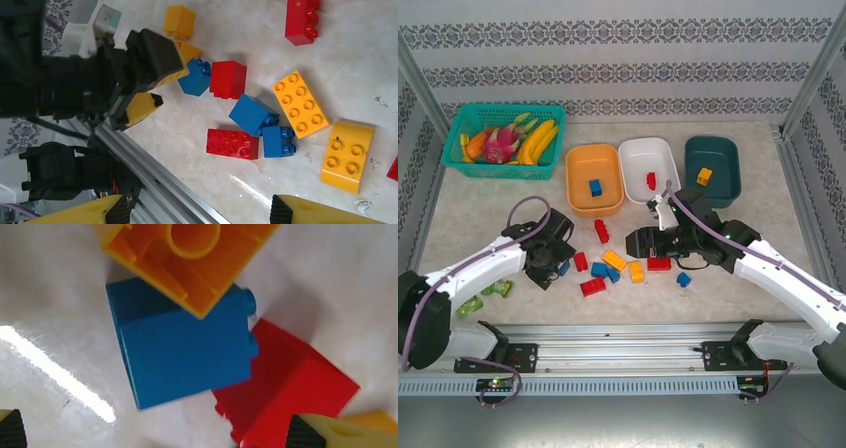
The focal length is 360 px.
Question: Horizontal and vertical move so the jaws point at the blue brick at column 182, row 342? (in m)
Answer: right by 0.007 meters; up by 0.015 meters

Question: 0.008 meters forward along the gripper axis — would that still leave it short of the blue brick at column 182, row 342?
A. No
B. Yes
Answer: B. Yes

